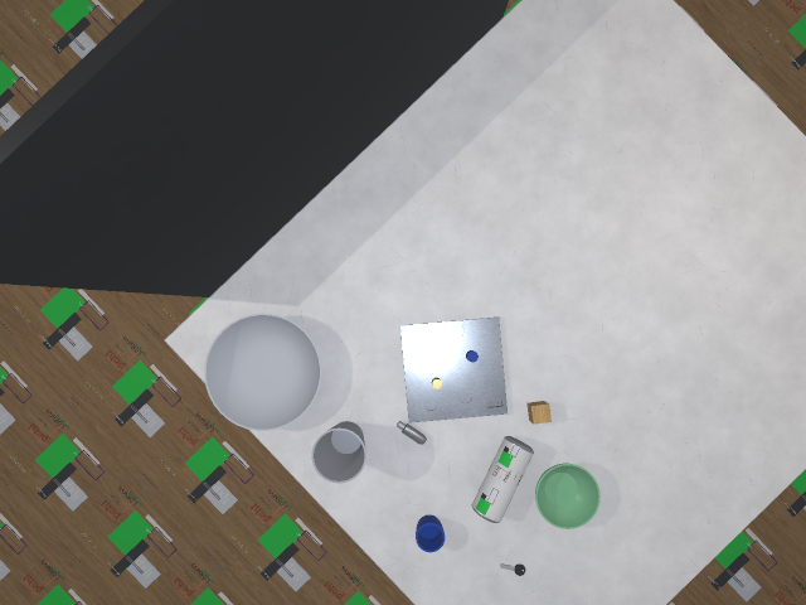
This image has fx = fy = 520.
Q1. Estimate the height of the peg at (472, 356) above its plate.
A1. 1.6 centimeters

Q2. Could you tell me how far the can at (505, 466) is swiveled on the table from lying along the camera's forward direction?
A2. 26 degrees

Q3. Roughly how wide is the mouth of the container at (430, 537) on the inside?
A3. 4.2 centimeters

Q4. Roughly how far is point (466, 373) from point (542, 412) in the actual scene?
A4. 14.0 centimeters

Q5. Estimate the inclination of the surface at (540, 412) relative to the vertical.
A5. 89 degrees

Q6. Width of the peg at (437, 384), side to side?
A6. 1.7 centimeters

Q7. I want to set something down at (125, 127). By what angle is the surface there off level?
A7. 90 degrees

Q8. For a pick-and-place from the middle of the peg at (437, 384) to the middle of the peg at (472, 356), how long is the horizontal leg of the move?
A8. 7.5 centimeters

